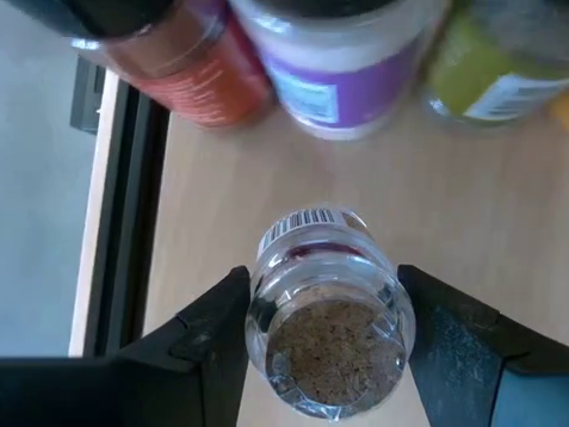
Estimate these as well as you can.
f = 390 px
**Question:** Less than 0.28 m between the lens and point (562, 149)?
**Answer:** Yes

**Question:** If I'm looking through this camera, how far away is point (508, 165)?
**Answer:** About 13.1 cm.

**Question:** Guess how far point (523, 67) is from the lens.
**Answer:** Roughly 8.3 cm.

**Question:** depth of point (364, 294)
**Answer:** I'd say 7.7 cm.

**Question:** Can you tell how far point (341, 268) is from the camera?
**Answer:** It's about 8.3 cm away.

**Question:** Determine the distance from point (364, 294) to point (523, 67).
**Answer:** Around 6.0 cm.

